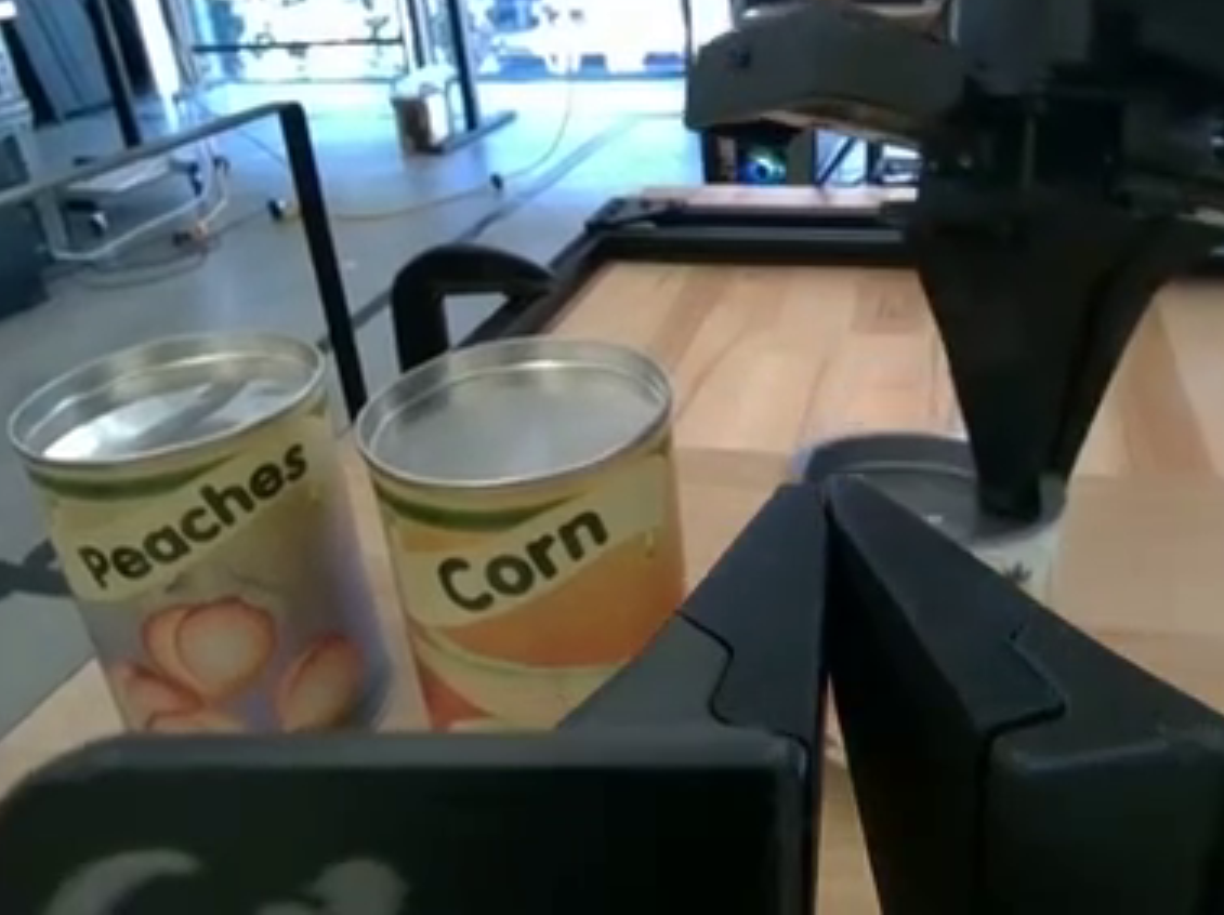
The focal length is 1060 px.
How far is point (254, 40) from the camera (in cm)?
418.3
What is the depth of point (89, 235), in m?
3.39
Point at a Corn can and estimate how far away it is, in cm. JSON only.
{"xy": [521, 536], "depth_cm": 20.7}
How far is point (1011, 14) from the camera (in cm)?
23.1
